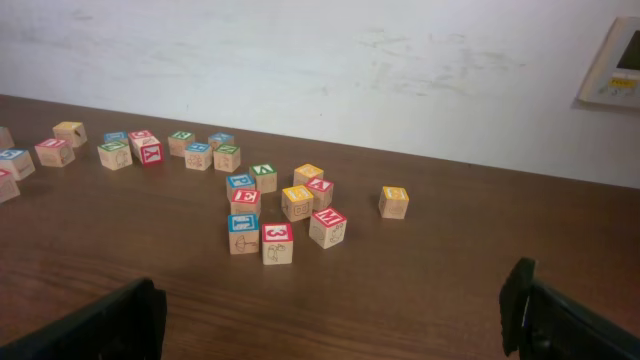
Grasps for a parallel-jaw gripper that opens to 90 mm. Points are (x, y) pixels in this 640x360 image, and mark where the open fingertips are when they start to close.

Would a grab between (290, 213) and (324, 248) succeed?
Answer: No

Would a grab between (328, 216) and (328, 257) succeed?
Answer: Yes

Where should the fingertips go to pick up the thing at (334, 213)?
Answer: [[301, 227], [344, 248]]

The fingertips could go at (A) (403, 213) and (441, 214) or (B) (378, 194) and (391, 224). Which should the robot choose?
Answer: B

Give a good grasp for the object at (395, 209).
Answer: [[363, 205], [418, 211]]

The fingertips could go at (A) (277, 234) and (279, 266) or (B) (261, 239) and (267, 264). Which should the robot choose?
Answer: A

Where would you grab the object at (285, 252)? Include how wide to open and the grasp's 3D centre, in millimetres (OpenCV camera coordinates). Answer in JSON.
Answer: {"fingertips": [[247, 259], [307, 255]], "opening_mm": 62, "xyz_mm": [-41, 81, 335]}

